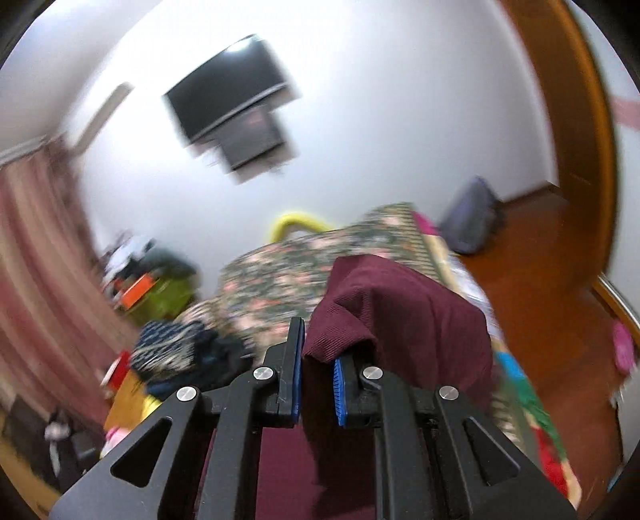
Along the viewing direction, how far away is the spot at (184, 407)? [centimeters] around 5.5 cm
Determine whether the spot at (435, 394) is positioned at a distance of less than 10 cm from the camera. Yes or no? yes
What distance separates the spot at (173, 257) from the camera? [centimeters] around 155.5 cm
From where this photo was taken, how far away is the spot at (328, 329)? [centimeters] around 9.2 cm
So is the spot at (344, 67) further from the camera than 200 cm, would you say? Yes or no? no
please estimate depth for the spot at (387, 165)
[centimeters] around 131.4 cm
